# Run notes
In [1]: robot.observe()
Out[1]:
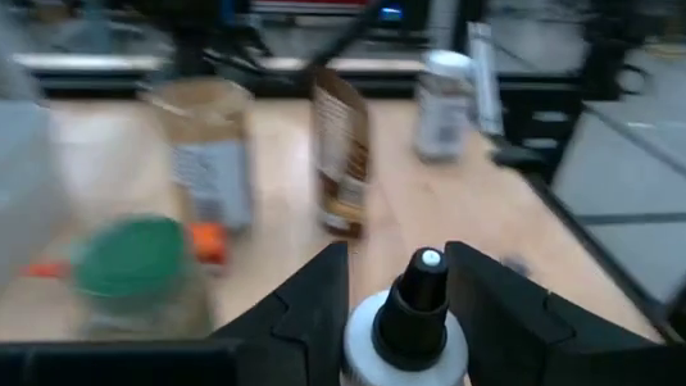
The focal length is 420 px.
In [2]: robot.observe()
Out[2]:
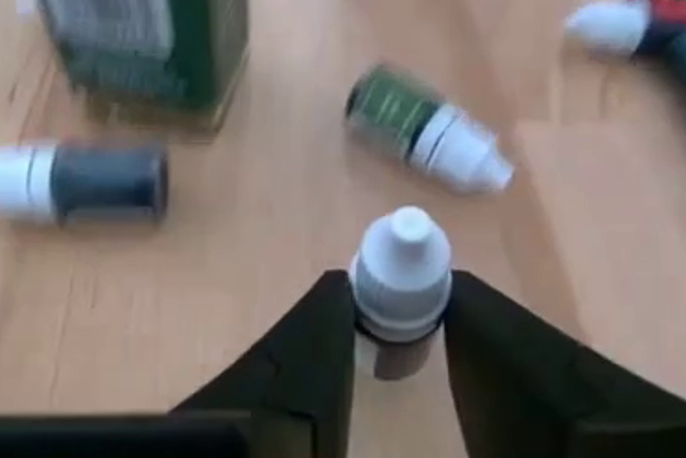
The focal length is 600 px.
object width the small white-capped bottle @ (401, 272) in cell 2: 1.5 cm
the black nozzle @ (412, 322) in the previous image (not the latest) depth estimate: 7.5 cm
